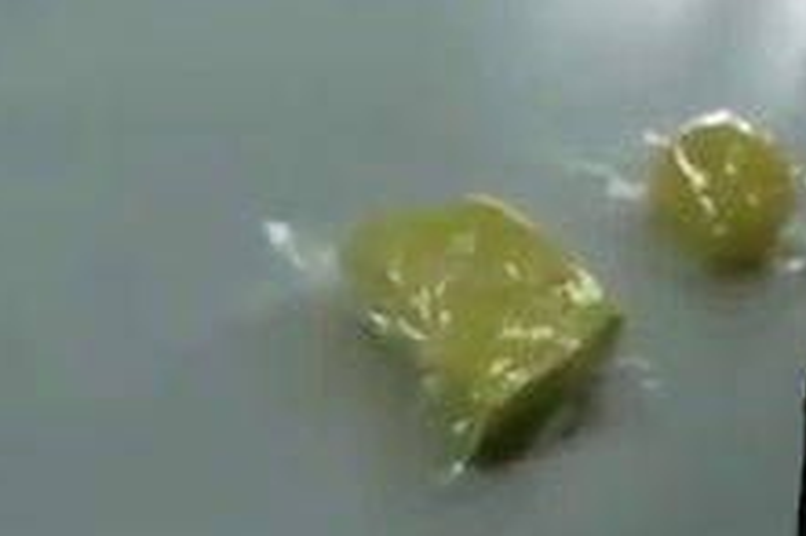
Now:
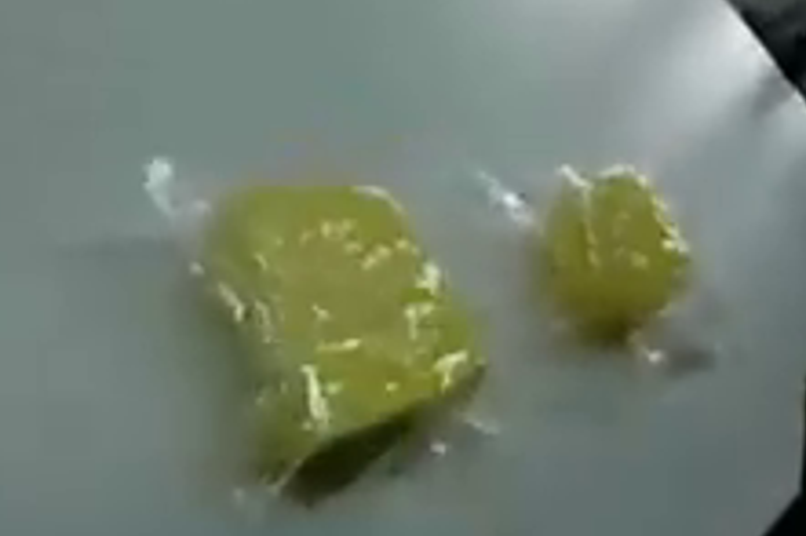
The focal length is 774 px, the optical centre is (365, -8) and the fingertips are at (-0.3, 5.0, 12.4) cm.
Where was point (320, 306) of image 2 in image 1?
[463, 305]
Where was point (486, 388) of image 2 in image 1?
[630, 333]
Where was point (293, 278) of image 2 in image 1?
[432, 288]
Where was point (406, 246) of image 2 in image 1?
[528, 237]
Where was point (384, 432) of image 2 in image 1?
[545, 394]
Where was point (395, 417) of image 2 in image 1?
[546, 379]
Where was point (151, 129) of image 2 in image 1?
[259, 210]
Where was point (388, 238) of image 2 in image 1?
[509, 235]
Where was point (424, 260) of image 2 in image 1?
[549, 244]
